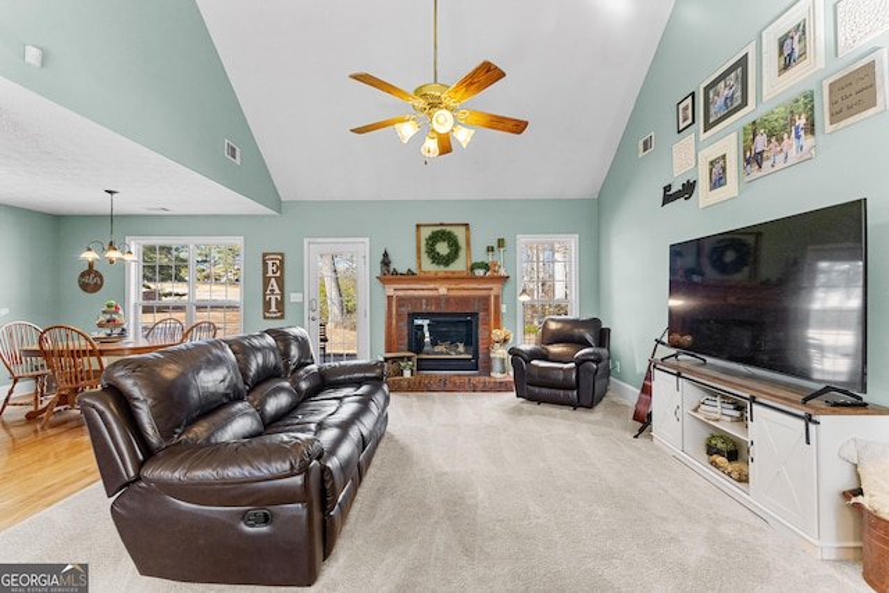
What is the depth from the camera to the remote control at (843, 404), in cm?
206.6
